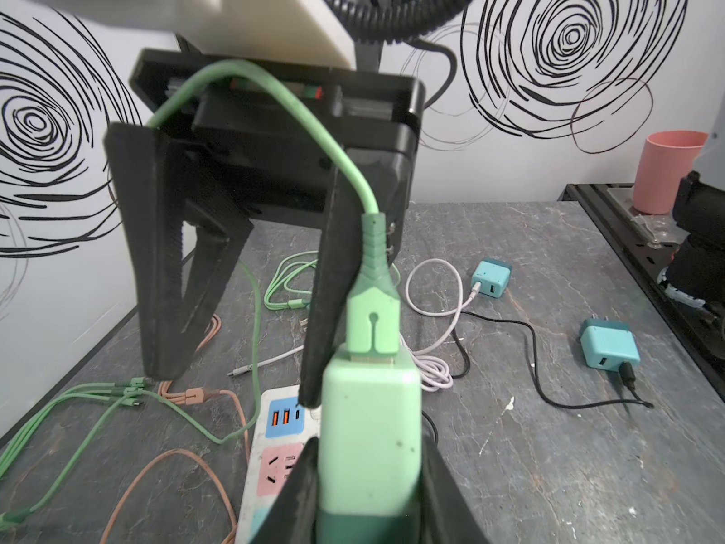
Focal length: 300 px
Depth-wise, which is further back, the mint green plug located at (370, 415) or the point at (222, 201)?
the point at (222, 201)

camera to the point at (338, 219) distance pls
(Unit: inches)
3.6 inches

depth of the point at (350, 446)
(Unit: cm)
7.5 centimeters

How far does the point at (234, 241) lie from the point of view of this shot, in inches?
5.7 inches

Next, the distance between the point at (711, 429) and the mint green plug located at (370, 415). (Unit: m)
0.365 meters

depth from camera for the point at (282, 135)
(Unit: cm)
9.4 centimeters

